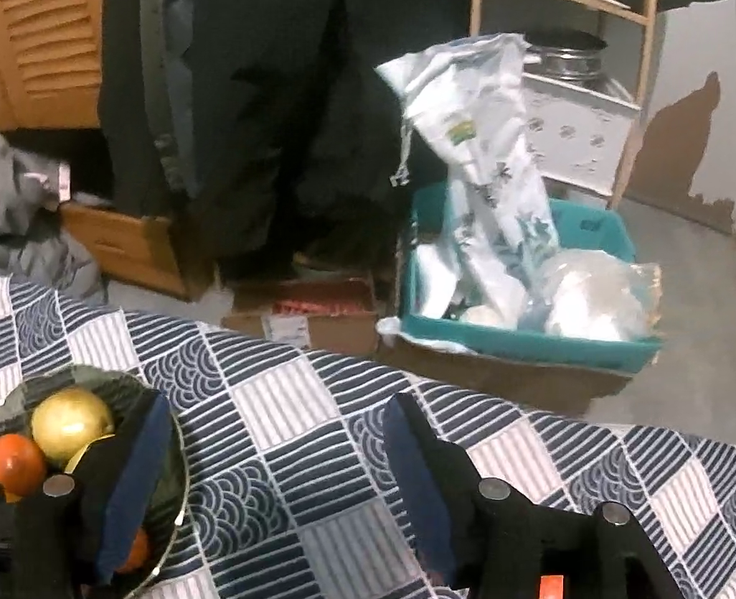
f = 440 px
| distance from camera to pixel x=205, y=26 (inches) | 16 |
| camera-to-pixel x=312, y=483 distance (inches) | 13 |
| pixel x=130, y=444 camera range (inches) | 3 |
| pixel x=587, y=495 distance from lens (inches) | 13 |
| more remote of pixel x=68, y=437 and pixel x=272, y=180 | pixel x=272, y=180 |
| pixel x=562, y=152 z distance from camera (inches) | 25 |
